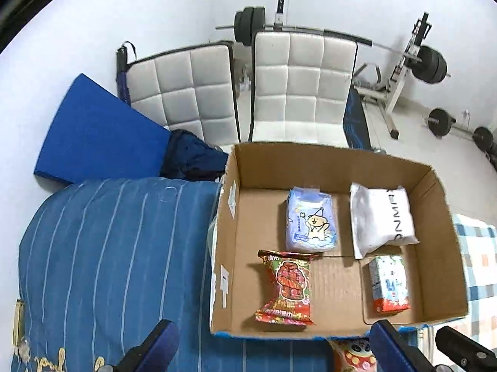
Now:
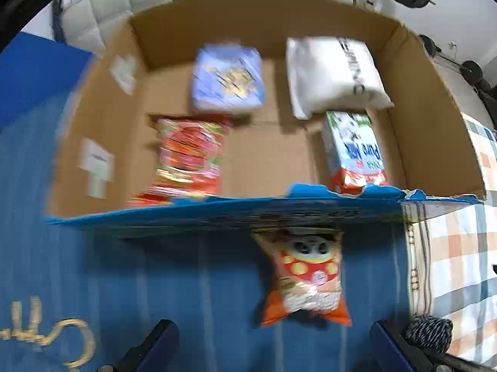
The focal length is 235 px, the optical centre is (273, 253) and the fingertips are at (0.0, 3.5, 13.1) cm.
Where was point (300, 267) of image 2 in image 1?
[355, 360]
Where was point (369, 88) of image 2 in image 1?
[405, 236]
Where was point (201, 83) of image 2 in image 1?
[294, 225]
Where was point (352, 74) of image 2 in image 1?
[395, 227]
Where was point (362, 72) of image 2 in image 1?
[401, 223]
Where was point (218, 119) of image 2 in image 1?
[306, 257]
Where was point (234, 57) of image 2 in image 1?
[315, 203]
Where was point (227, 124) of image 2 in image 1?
[310, 260]
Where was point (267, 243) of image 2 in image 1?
[337, 345]
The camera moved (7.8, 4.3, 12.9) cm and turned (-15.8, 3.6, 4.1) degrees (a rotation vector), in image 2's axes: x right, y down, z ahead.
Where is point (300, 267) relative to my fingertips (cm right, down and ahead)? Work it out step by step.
Same point in image 1: (355, 360)
Lens distortion: too large to triangulate
Estimated depth ≈ 18.3 cm
Right of the camera = (x - centre x) · depth / focal length = (300 - 273) · 18.3 / 235 = 2.1 cm
Down from the camera = (y - centre y) · depth / focal length = (267 - 253) · 18.3 / 235 = 1.1 cm
Offset = (right, down, depth) - fingertips = (2.1, 1.1, 18.3) - (0.0, 3.5, 13.1) = (2.1, -2.4, 5.2) cm
Between the fingers? no
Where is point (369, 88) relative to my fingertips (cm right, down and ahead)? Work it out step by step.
Same point in image 1: (405, 236)
Lens distortion: too large to triangulate
Estimated depth ≈ 18.4 cm
Right of the camera ≈ 10.0 cm
Down from the camera ≈ -17.1 cm
Offset = (right, down, depth) - fingertips = (10.0, -17.1, 18.4) - (0.0, 3.5, 13.1) = (10.0, -20.6, 5.3) cm
Between the fingers? no
